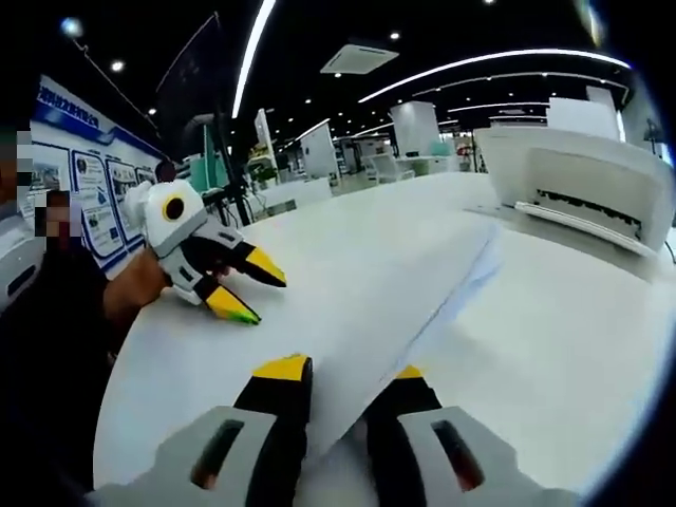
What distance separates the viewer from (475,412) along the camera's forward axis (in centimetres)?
7.5

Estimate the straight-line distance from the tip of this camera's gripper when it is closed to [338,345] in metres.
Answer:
0.022

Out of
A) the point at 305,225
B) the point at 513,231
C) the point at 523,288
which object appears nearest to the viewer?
the point at 523,288

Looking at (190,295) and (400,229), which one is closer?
(190,295)

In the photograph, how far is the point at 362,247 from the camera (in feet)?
0.969

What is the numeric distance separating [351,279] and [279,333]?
0.093 meters

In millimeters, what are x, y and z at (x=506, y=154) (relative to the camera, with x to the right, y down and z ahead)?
(278, -168, 257)

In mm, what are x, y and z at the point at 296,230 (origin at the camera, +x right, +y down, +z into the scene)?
(-82, -53, 443)

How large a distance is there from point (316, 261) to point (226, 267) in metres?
0.115

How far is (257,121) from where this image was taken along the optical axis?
10.310 ft

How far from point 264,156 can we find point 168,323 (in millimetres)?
3450

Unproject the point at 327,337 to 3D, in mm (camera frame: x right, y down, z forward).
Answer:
(-7, 59, 156)

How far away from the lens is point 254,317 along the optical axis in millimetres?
182

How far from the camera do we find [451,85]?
141.23 inches

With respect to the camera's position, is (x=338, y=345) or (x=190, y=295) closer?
(x=338, y=345)

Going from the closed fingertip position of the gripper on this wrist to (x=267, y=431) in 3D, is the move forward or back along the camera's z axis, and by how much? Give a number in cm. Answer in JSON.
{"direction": "back", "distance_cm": 8.0}

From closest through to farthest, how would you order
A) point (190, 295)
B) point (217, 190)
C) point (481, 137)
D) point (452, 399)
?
point (452, 399), point (190, 295), point (481, 137), point (217, 190)

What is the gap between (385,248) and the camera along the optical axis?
27.8 cm

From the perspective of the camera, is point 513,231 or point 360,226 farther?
point 360,226

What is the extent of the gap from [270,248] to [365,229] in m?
0.165

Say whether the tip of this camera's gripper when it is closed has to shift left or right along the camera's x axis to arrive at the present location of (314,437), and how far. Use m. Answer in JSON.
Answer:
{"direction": "left", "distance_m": 0.023}

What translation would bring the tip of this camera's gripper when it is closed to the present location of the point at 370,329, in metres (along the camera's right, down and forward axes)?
(0.013, -0.003, 0.028)

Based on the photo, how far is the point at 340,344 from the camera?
5.76 inches

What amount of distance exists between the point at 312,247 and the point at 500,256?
0.257 meters

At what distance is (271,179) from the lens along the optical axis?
3087 millimetres

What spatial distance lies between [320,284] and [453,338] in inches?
5.63

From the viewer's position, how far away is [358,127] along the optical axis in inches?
201.41
